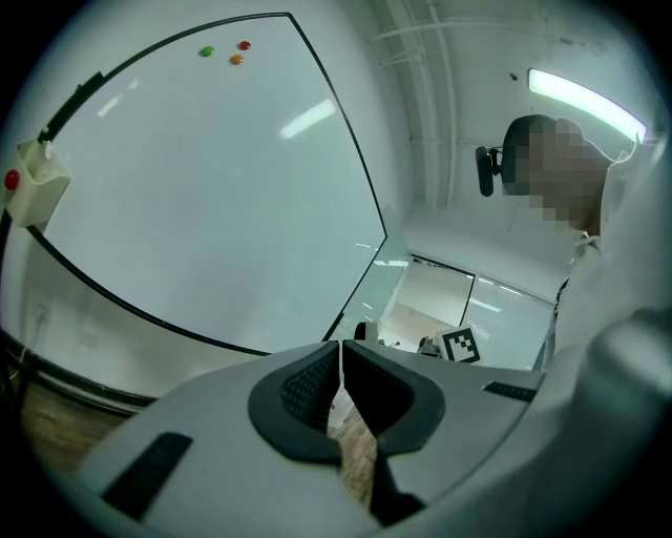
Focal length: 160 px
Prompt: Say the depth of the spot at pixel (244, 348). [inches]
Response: about 18.6 inches

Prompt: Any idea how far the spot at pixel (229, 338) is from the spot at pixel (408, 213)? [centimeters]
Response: about 276.9 centimeters

